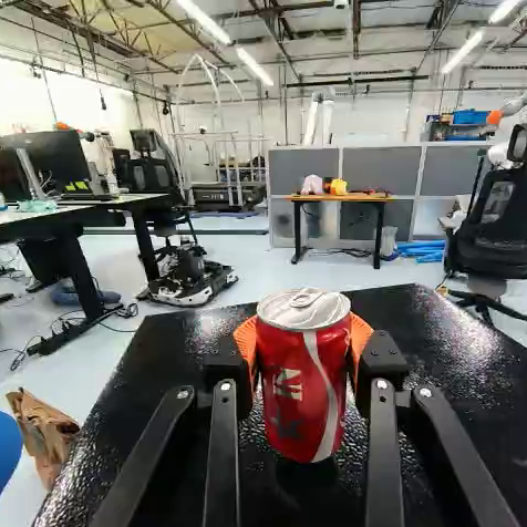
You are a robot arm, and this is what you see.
Estimate how far from the lens the brown paper bag is. Roughly is fine. Don't use digits. -> Seventy-nine centimetres
Before I do anything, I need to know how wide the red can is. Roughly is fine. Don't use digits. -> Five centimetres
What's the overall length of the red can? Roughly is fine. Don't use digits. -> Eleven centimetres
